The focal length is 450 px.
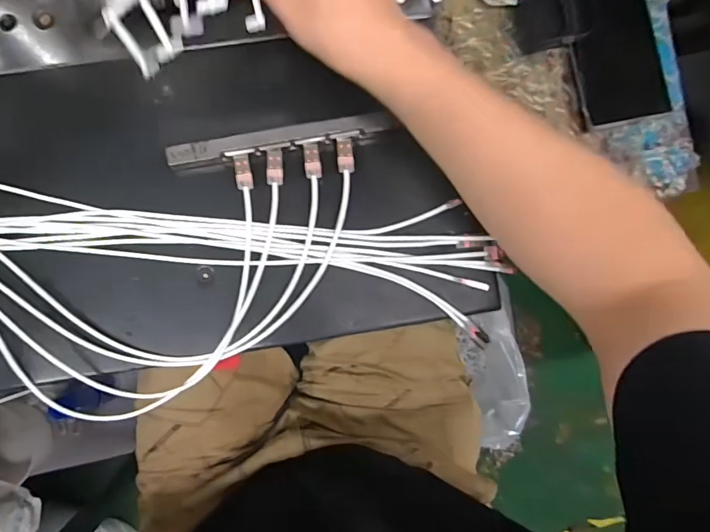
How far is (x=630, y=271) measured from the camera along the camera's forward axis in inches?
11.62

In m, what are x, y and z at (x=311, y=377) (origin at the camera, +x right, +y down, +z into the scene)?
(-0.061, 0.148, 0.591)

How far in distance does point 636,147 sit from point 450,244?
183 mm

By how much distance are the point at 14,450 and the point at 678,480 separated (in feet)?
4.184

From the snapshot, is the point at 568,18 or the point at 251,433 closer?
the point at 568,18

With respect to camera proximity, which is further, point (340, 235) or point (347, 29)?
point (340, 235)

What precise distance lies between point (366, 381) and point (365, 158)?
0.281 meters

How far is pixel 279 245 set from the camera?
36.5cm

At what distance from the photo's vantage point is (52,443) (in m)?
0.918

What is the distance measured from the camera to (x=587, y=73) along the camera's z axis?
0.419 metres

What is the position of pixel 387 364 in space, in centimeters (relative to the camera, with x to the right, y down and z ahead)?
(3.5, 11.9, 54.3)

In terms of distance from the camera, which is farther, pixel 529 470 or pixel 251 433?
pixel 529 470

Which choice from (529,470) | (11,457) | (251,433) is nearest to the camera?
(251,433)

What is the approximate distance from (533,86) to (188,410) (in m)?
0.464

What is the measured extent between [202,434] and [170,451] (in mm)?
38

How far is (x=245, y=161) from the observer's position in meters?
0.365

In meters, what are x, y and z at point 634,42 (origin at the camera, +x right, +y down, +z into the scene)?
(0.227, -0.184, 0.414)

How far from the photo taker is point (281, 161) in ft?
1.213

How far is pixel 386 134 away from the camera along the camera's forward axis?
0.391 metres

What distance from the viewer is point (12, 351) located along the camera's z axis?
0.330 metres

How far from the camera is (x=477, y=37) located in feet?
1.352

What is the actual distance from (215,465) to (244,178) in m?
0.323

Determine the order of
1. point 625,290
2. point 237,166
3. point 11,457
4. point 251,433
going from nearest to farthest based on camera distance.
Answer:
point 625,290 < point 237,166 < point 251,433 < point 11,457
